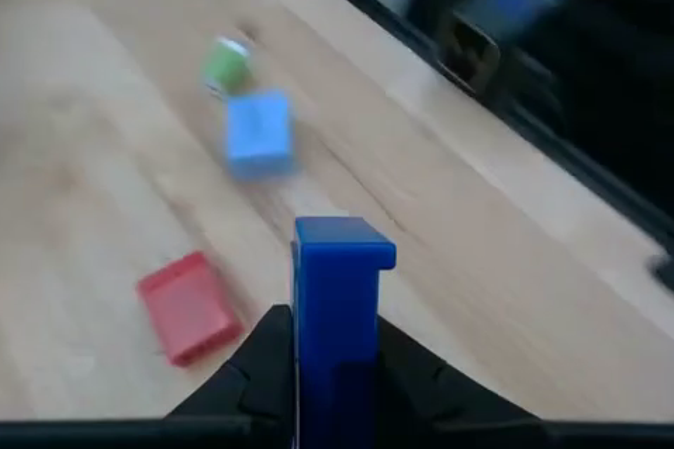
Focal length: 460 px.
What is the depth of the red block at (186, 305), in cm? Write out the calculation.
Real size ≈ 5.8 cm
Edge pixels: (167, 267), (209, 351)
Size in pixels = √((209 - 167)² + (351 - 267)²) = 94 px
Distance = focal length × real size / size in pixels = 460 × 5.8 / 94 = 28.4 cm
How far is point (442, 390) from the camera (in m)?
0.066
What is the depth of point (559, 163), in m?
0.313
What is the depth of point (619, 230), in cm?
28.8
